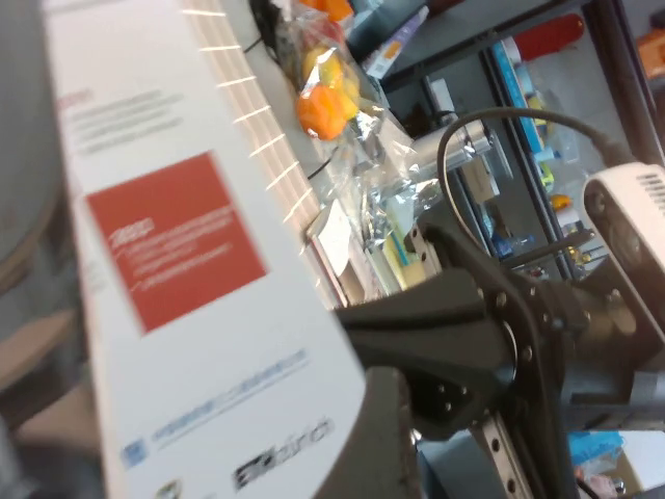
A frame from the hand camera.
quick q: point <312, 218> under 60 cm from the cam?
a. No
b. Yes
a. No
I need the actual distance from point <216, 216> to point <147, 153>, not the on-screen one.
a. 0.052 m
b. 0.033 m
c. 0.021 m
b. 0.033 m
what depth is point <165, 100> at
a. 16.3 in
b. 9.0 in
b. 9.0 in
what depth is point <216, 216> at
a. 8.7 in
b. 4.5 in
a. 8.7 in
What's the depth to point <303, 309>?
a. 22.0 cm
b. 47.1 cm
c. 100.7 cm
a. 22.0 cm
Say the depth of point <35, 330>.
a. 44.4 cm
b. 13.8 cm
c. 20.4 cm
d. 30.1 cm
d. 30.1 cm
